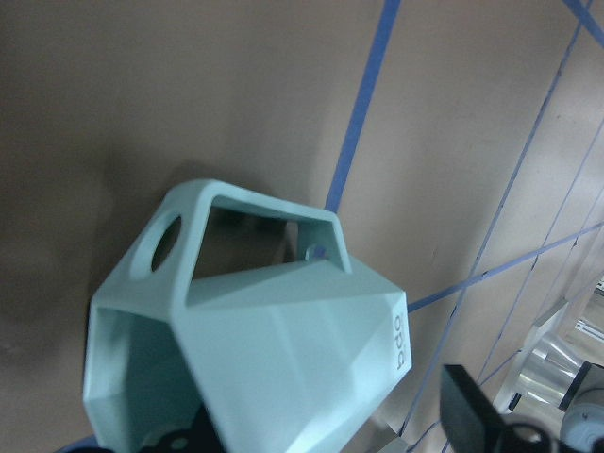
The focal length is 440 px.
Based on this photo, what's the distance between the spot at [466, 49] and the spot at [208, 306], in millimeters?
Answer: That's roughly 198mm.
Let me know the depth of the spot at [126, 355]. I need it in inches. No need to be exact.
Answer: Roughly 6in.
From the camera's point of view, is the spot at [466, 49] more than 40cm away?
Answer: nope
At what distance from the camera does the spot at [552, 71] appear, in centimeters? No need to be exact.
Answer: Depth: 34cm.
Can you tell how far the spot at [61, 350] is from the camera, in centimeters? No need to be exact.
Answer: Roughly 14cm from the viewpoint.
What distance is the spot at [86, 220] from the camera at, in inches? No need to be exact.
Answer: Maybe 5in.
